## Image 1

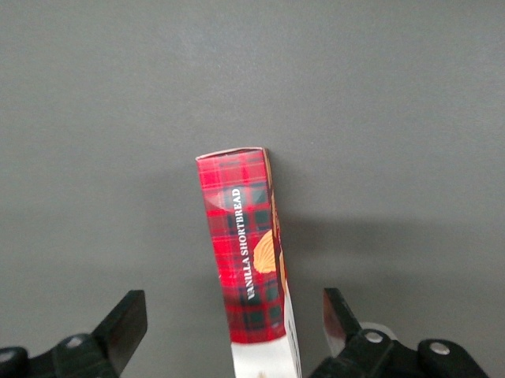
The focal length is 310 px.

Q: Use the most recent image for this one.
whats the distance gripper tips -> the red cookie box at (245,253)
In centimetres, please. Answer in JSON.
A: {"answer_cm": 2.9}
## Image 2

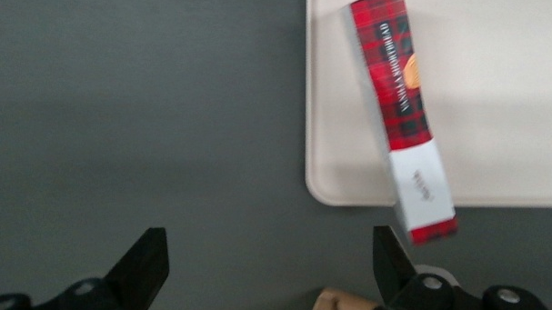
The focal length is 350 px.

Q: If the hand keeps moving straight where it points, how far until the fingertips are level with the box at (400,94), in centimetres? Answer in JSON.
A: {"answer_cm": 14.8}
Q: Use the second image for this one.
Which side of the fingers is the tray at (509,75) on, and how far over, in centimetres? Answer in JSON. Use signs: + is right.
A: {"right_cm": 23.8}
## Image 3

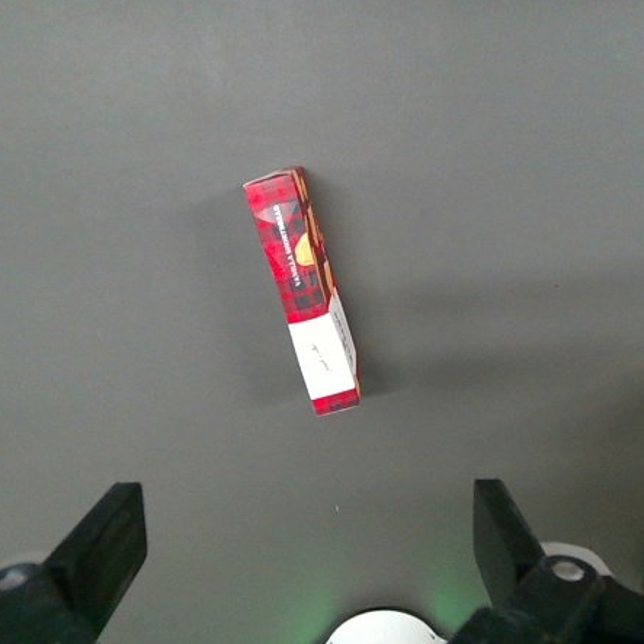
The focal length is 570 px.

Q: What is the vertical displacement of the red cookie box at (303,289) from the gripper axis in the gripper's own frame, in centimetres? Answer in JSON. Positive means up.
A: {"up_cm": 1.0}
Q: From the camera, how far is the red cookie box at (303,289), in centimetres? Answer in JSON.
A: {"answer_cm": 47.9}
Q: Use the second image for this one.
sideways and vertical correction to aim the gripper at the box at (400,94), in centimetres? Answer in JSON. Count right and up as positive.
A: {"right_cm": 10.5, "up_cm": 4.7}
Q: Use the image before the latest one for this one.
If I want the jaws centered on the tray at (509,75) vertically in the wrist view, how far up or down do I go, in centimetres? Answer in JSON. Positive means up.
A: {"up_cm": 6.0}
